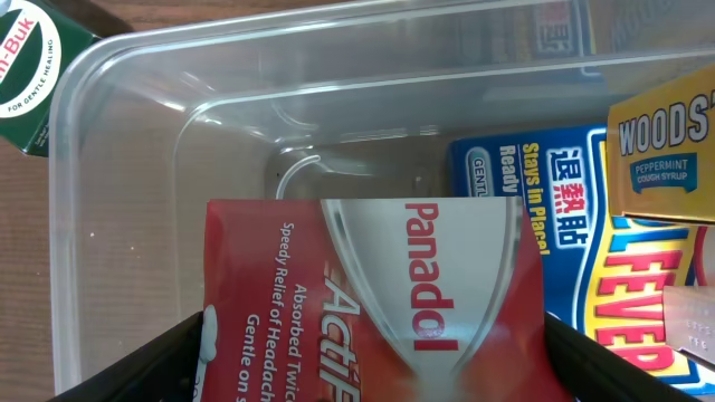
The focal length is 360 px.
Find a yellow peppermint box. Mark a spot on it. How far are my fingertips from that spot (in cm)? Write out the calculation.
Where the fingertips would meet: at (357, 330), depth: about 9.5 cm
Yellow peppermint box: at (661, 124), depth: about 10.5 cm
Ahead = object depth - fingertip depth = 10.5 - 9.5 = 1.0 cm
Right of the fingertips: about 8.9 cm
Down from the fingertips: about -5.6 cm
Straight-line distance = sqrt(ahead^2 + right^2 + down^2) = sqrt(1.0^2 + 8.9^2 + (-5.6)^2) = 10.6 cm
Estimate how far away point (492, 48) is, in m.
0.088
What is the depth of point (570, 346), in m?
0.072
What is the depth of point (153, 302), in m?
0.102
